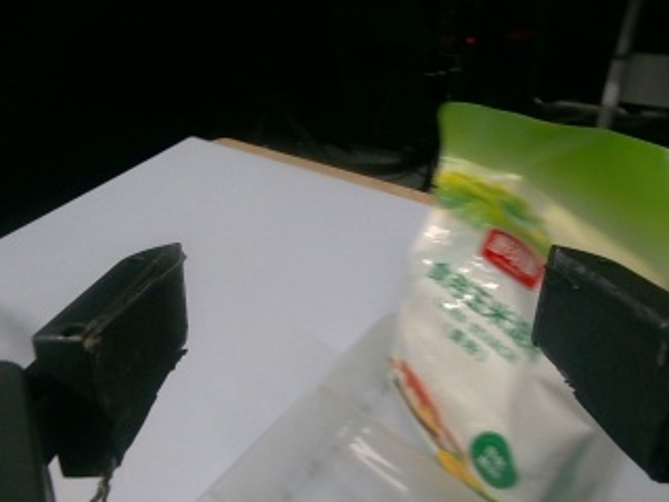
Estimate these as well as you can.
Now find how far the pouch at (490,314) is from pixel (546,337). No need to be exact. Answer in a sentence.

In the real scene, pixel (546,337) and the pouch at (490,314) are separated by 128 mm, point to point.

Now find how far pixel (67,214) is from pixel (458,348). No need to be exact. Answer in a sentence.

In the real scene, pixel (458,348) and pixel (67,214) are separated by 555 mm, point to point.

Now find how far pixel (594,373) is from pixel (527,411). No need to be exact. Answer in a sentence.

In the real scene, pixel (527,411) and pixel (594,373) are separated by 127 mm, point to point.

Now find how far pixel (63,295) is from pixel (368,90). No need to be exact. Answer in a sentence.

In the real scene, pixel (368,90) and pixel (63,295) are separated by 1443 mm, point to point.

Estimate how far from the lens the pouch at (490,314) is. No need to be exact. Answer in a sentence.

The pouch at (490,314) is at a depth of 218 mm.

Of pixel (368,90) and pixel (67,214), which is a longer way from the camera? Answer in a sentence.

Of the two, pixel (368,90) and pixel (67,214), the farther is pixel (368,90).

